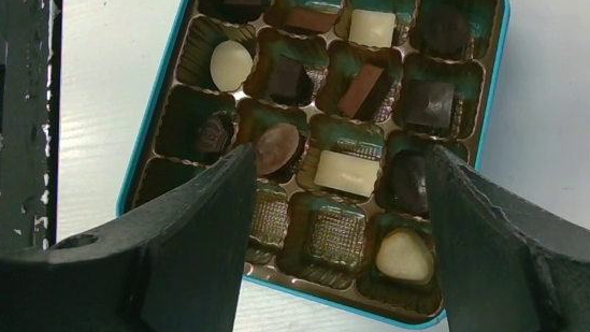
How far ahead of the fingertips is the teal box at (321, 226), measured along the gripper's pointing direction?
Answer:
3.3 cm.
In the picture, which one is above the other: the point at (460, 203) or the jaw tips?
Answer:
In the picture, the jaw tips are above the point at (460, 203).
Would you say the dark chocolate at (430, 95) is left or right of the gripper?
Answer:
Right, I think.
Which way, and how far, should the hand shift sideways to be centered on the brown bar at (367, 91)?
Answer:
1.5 cm right, approximately.
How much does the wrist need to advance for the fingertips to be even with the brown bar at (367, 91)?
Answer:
That'd be 9.3 cm.
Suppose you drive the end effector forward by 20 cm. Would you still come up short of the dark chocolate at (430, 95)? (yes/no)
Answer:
no
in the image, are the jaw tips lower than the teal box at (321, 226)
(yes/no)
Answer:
No.
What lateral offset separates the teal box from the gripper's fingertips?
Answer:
1.1 cm left.
